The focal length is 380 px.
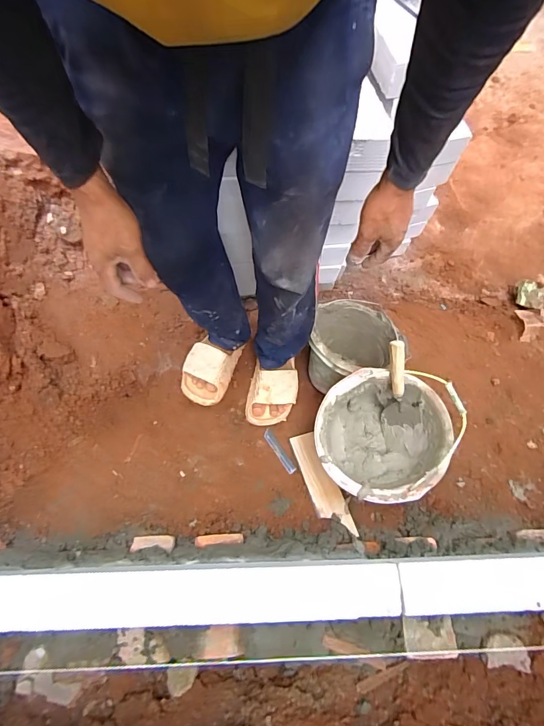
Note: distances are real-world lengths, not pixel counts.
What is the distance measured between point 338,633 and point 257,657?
16.9 cm

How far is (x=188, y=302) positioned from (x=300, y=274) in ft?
0.842

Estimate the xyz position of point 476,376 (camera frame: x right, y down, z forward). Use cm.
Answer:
(60.7, 4.0, 112.7)

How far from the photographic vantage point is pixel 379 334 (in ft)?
3.458

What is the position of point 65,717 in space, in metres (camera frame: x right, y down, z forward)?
(-0.372, 0.638, 0.684)

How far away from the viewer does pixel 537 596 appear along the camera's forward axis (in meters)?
0.625

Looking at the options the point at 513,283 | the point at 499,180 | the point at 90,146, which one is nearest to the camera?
the point at 90,146

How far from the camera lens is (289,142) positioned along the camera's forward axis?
452 mm

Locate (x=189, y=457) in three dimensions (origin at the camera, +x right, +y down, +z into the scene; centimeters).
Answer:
(-21.2, 24.2, 97.4)

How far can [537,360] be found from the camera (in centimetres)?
114.7

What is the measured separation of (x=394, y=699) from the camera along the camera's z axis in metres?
0.711

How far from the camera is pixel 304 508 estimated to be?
90.8 centimetres

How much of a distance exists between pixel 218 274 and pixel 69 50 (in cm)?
39.6

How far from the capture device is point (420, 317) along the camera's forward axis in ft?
4.137

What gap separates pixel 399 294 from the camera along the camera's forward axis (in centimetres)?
134.9

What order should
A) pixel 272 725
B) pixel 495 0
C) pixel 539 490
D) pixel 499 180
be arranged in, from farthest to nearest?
pixel 499 180 → pixel 539 490 → pixel 272 725 → pixel 495 0

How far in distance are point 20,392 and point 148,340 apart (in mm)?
317

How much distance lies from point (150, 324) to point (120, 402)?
0.764ft

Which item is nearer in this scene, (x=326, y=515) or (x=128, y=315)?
(x=326, y=515)

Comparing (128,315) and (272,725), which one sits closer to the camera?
(272,725)

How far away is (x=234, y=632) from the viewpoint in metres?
0.772

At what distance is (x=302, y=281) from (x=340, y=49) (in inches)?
11.79

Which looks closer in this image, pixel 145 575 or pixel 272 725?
pixel 272 725
